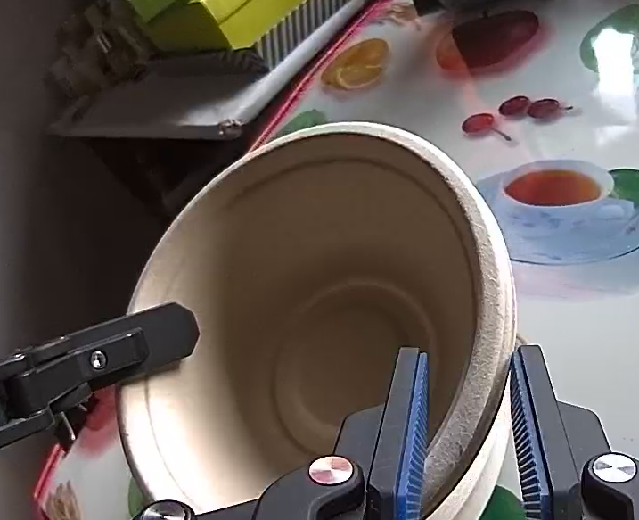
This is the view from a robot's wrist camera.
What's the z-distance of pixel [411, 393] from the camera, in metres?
Approx. 0.102 m

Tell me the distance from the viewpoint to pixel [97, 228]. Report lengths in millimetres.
Approx. 1162 mm

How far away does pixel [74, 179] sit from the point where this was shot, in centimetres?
Approx. 110.5 cm

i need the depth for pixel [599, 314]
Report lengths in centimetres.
Approx. 20.3 cm

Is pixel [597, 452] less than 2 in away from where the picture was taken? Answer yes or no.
No

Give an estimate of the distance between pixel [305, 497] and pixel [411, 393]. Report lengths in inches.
Approx. 1.3 in

